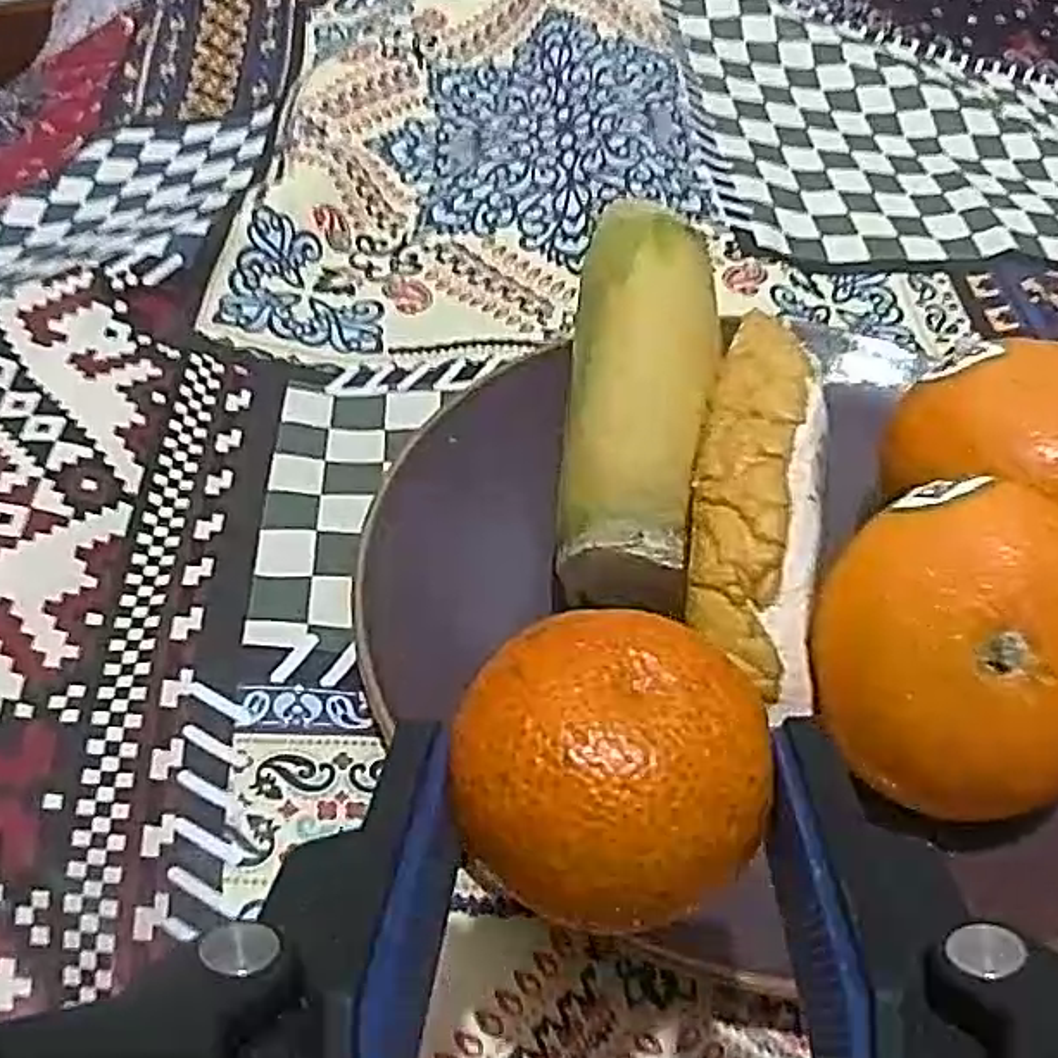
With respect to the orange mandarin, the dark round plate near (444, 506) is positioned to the left in the frame.
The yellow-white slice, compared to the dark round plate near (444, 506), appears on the right side in the image.
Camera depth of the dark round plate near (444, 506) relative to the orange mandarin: farther.
